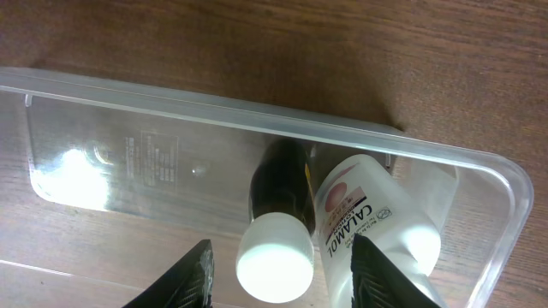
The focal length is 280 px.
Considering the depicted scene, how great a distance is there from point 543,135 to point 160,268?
0.323 meters

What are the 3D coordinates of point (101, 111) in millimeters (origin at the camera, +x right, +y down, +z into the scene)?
(-131, -32, 213)

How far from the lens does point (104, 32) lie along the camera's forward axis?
19.7 cm

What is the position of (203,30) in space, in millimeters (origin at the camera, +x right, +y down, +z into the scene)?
(-47, -85, 191)

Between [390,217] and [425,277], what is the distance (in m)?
0.026

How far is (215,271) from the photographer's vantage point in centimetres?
25.2

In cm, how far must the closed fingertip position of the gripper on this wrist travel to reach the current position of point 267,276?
1.6

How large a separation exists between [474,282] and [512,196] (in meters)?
0.082

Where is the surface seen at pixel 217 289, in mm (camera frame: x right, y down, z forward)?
(-51, 128, 259)

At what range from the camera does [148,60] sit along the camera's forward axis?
0.200 m

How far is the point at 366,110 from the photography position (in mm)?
198

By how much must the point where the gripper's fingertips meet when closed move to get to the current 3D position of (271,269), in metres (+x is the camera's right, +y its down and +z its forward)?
(0.000, 0.009, 0.009)

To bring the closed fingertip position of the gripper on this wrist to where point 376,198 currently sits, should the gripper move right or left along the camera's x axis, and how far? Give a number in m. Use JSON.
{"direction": "right", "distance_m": 0.051}

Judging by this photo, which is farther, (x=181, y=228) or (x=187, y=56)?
(x=181, y=228)

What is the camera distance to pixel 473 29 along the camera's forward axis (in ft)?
0.582

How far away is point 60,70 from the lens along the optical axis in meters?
0.208

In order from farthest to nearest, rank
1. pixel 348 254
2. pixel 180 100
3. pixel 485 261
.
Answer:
pixel 485 261 > pixel 180 100 > pixel 348 254

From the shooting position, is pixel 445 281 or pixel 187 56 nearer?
pixel 187 56

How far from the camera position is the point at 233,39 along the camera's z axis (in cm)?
19.1

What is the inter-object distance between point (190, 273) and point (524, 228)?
264mm

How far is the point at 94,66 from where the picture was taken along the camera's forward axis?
0.670 ft

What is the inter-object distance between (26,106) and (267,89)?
0.635ft

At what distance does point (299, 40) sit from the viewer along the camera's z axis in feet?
0.616

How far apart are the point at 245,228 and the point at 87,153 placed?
5.63 inches

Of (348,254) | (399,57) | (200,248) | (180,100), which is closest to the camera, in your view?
(200,248)

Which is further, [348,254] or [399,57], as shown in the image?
[399,57]

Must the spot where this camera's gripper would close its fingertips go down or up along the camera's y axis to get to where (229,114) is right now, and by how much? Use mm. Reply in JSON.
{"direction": "up", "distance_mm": 64}
